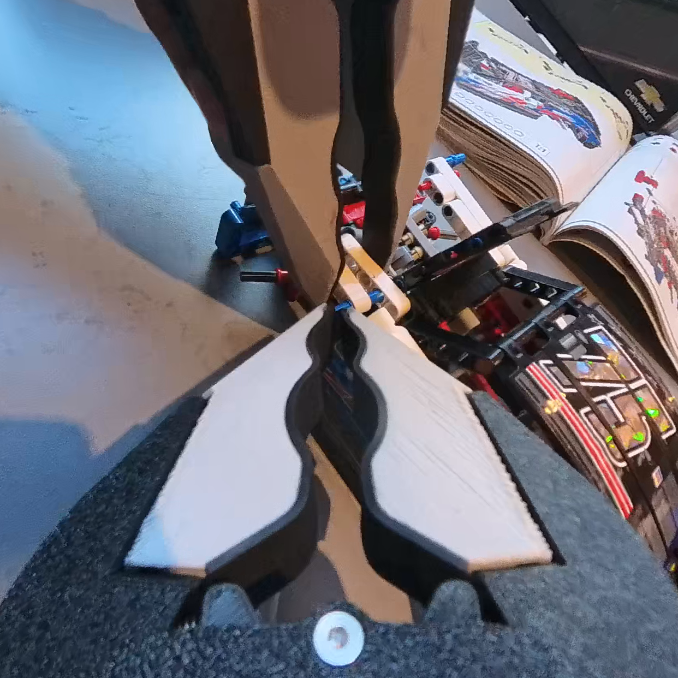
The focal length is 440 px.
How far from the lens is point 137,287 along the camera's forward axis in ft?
0.586

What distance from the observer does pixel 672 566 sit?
5.91 inches

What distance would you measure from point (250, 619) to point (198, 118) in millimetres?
241

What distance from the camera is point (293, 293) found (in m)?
0.201

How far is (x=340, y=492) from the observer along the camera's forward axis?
0.173 m

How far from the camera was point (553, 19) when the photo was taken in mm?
528

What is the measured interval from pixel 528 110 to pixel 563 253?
107mm

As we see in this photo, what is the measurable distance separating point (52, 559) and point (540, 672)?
0.066 metres

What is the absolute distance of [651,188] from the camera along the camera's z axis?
0.327 m

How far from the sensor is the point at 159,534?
0.218 feet

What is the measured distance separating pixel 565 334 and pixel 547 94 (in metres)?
0.286

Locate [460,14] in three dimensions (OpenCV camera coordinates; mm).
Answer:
(36, -96, 135)

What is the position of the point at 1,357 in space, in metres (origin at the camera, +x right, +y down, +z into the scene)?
(-0.113, 0.007, 0.149)

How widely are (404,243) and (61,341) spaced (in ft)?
0.476

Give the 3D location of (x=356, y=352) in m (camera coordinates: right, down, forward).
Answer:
(0.005, 0.004, 0.122)

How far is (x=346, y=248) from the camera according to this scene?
168 millimetres

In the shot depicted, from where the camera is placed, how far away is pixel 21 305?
159 mm
